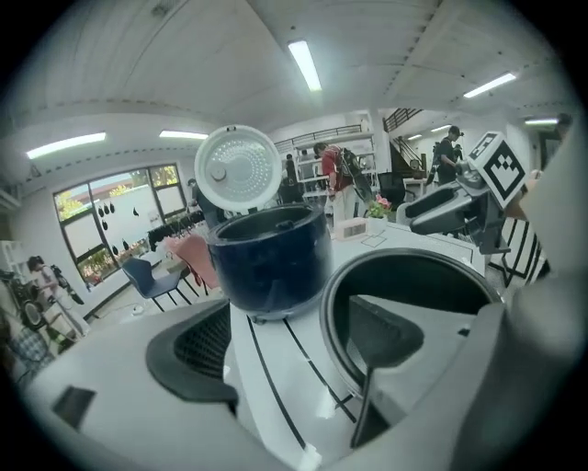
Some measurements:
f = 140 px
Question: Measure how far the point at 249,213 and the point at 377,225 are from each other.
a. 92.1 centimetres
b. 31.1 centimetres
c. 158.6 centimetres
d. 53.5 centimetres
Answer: d. 53.5 centimetres

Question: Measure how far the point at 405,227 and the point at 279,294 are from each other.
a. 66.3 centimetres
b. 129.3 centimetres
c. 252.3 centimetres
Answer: a. 66.3 centimetres

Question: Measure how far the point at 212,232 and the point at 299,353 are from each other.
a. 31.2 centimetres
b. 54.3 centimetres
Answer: a. 31.2 centimetres

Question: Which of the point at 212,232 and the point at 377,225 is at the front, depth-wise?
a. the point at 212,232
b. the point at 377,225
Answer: a. the point at 212,232

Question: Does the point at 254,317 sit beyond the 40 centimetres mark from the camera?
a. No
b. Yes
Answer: a. No

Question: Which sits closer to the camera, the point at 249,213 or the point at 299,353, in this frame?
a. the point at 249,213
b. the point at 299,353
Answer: b. the point at 299,353

